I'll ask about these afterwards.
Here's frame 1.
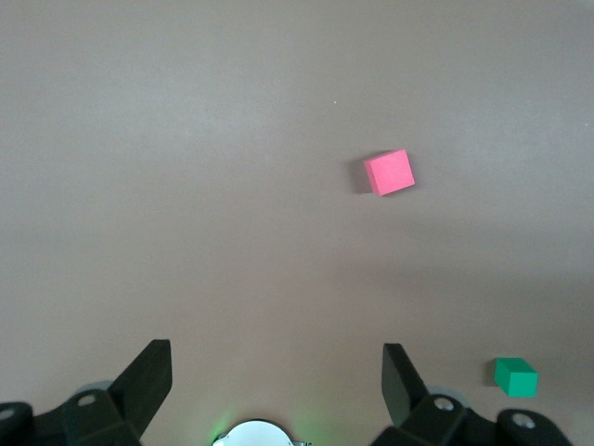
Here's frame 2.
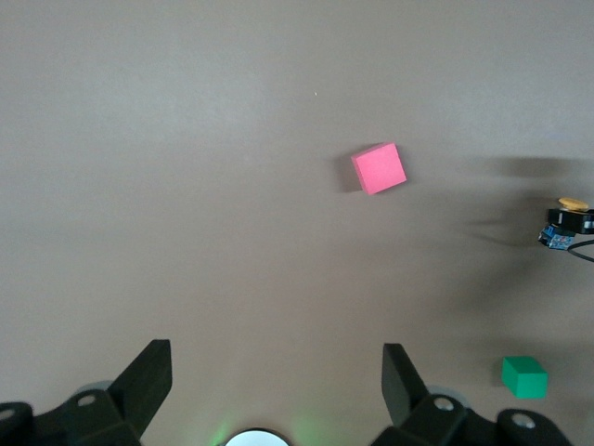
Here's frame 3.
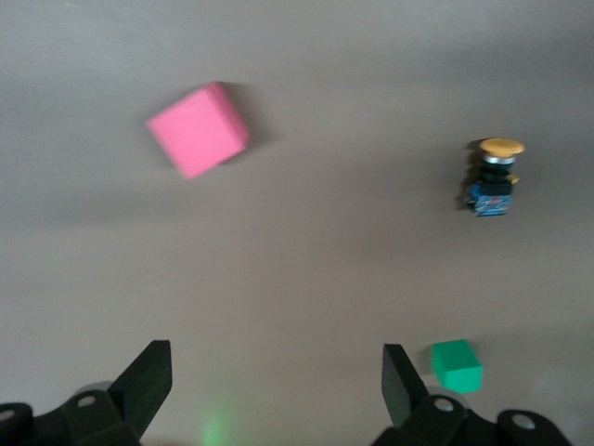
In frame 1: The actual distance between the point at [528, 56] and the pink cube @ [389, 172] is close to 30.9 centimetres.
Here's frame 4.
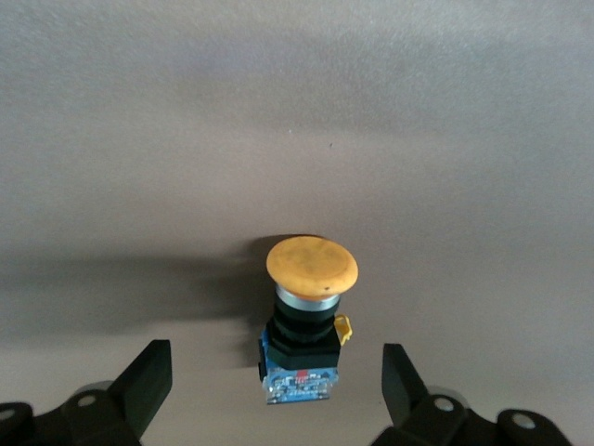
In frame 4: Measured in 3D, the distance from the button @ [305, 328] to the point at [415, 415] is 6.4 centimetres.
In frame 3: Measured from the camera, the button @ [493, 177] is 37.8 centimetres away.
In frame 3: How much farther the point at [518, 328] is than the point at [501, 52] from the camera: 16.9 centimetres.
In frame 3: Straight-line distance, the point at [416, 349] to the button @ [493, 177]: 27.6 centimetres.
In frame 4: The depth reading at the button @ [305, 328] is 15.6 centimetres.
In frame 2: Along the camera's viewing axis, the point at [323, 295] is 63.8 centimetres out.
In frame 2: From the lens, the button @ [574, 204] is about 52.1 centimetres away.
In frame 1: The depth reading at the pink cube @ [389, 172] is 57.9 centimetres.
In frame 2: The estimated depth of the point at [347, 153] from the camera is 57.9 centimetres.
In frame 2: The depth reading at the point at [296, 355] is 66.8 centimetres.
